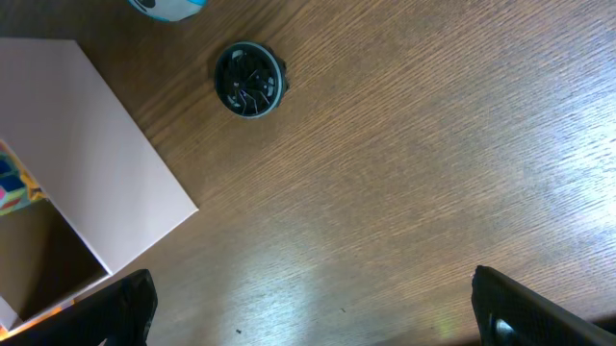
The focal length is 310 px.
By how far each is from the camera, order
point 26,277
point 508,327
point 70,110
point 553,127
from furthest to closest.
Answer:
point 26,277, point 70,110, point 553,127, point 508,327

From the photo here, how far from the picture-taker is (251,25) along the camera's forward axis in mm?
231

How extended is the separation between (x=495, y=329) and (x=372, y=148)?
16.8cm

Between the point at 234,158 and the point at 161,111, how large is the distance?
80mm

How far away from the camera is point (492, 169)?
22.1cm

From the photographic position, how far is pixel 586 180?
0.207m

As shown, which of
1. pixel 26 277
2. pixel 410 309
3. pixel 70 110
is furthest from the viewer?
pixel 26 277

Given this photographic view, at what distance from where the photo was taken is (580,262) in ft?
0.744

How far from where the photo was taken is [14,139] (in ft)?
0.671

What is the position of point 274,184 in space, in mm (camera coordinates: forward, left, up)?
(274, 27, -11)

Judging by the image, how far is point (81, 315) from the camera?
6.8cm

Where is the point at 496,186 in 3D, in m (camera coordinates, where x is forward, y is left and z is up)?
(0.224, -0.138, -0.011)

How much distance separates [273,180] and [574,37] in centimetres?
22.4

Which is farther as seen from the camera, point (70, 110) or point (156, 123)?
point (156, 123)

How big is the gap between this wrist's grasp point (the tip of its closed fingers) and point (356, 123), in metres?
0.163

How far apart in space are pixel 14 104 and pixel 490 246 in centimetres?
36.2

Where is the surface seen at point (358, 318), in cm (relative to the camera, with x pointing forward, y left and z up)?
(30.2, -5.2, -14.2)

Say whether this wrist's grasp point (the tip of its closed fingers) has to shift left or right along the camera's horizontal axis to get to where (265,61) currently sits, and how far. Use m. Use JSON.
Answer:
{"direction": "left", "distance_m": 0.027}

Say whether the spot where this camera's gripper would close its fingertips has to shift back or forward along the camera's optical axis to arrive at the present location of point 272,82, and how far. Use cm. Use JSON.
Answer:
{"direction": "forward", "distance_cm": 12.5}

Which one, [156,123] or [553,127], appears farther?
[156,123]

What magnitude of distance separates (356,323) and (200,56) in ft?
0.924

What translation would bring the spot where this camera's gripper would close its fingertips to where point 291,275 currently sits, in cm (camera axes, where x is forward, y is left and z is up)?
(21.0, 1.4, -6.6)

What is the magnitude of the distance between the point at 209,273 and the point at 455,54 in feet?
1.002

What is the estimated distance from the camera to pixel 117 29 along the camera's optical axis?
0.263 m

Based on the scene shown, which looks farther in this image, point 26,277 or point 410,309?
point 26,277

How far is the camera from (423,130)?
224 millimetres

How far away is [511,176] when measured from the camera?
0.718 feet
